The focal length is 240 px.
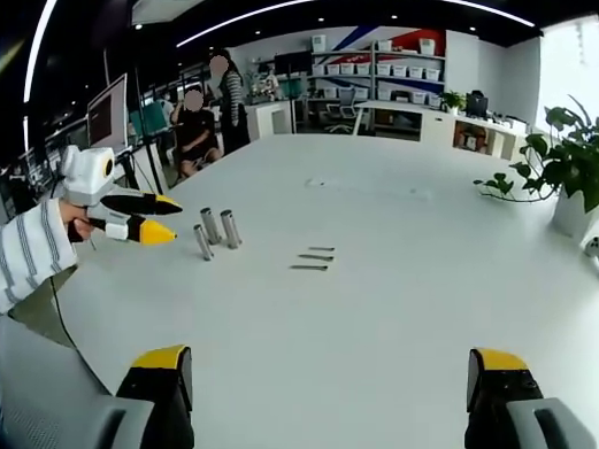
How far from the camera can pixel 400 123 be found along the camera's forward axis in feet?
14.228

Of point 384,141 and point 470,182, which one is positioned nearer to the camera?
point 470,182

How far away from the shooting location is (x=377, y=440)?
5.55 inches

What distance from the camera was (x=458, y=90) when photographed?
3.579 meters

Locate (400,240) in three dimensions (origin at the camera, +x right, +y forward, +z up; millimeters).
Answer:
(166, 378, -25)

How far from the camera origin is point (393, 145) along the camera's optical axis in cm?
89.2

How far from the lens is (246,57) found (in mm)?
4930

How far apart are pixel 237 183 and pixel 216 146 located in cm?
196.0

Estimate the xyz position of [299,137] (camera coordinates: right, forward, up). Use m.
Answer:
(-0.004, 1.087, 0.406)

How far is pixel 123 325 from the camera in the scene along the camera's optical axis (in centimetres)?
27.0

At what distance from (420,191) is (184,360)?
1.898ft

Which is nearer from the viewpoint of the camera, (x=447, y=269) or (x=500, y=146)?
(x=447, y=269)

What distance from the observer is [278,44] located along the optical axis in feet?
15.039

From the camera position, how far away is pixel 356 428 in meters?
0.154

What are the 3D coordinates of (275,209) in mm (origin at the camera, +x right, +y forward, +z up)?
(-50, 503, 31)

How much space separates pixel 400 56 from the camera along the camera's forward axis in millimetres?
3820

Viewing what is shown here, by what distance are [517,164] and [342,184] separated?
0.534 metres

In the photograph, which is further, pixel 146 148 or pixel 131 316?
pixel 146 148

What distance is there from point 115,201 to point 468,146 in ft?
13.577

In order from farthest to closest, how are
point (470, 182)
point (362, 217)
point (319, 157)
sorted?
1. point (319, 157)
2. point (470, 182)
3. point (362, 217)

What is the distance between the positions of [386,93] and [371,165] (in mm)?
4732

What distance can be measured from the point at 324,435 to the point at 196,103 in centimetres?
267.7

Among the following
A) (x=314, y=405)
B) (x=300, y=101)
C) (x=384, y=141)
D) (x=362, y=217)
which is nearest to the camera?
(x=314, y=405)
